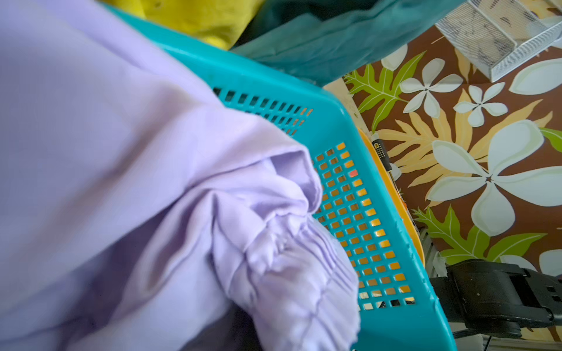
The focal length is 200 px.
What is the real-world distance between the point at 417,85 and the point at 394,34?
605 millimetres

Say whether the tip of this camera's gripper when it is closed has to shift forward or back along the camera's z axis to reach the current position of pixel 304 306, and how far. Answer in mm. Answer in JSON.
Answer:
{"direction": "back", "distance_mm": 35}

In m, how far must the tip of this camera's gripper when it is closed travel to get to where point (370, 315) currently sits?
0.172

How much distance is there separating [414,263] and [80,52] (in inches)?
10.09

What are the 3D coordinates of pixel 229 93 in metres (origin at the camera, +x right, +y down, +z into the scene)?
(-0.034, -0.050, 0.132)

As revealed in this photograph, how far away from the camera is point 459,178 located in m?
0.536

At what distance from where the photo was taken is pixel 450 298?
312 millimetres

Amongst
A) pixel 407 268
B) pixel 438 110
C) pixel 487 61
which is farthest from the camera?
pixel 438 110

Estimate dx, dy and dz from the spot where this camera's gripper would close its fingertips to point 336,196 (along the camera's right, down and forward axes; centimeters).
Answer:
(6.6, -2.6, 13.5)

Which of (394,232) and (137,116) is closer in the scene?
(137,116)

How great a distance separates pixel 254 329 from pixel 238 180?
4.5 centimetres

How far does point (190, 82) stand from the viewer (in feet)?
0.263

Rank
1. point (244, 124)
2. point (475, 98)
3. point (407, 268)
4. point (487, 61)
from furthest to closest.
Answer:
1. point (475, 98)
2. point (487, 61)
3. point (407, 268)
4. point (244, 124)

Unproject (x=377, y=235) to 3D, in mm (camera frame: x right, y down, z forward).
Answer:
(104, 62, 210)

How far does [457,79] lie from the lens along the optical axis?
1.722 ft

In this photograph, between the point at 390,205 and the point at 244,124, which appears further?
the point at 390,205

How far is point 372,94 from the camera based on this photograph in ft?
2.240

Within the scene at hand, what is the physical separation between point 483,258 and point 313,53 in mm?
698

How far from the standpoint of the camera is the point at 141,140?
2.38 inches

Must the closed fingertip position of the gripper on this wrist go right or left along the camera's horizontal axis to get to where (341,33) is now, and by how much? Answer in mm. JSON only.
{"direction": "right", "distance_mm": 36}

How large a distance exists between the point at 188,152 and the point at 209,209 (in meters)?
0.019

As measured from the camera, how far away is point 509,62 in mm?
404

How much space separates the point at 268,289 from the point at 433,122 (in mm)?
697

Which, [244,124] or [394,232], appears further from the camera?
[394,232]

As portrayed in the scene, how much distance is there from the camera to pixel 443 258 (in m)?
0.569

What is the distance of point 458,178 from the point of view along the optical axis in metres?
0.537

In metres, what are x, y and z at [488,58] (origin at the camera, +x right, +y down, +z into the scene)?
(0.434, -0.224, 0.410)
